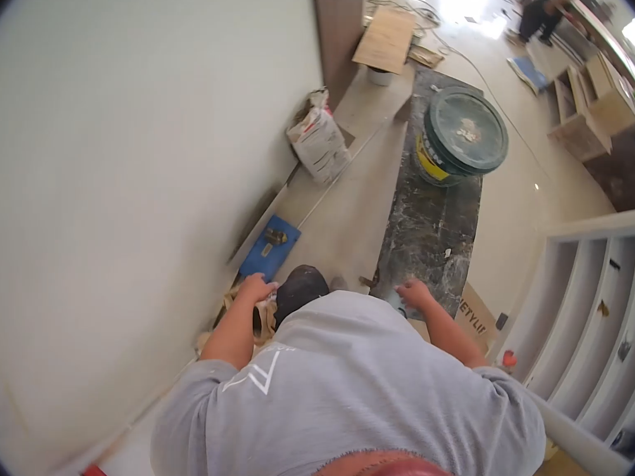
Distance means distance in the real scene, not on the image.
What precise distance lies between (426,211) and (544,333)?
1293 mm

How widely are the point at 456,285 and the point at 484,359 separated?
829 mm

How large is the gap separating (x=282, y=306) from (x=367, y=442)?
0.56 m

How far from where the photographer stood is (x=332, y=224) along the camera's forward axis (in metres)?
1.47

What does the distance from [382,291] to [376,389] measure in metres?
0.75

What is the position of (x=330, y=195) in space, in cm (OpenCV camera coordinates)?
(7.2, -24.3, 144.7)

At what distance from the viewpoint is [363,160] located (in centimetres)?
141.6

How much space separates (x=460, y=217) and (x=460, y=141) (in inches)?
15.30

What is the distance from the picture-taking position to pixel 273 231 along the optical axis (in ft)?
4.34

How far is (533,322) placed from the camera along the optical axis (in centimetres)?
113.8

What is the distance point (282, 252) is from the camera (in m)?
1.31

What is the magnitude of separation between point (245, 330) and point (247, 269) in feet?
2.81

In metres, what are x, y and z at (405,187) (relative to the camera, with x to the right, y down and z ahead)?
(0.351, -0.202, 0.952)

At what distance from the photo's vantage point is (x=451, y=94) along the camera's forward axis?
640 mm

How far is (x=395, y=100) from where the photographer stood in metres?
1.34

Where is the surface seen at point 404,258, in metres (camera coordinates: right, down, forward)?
(0.334, 0.078, 0.937)

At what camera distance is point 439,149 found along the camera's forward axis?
0.67 metres

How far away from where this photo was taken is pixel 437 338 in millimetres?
532
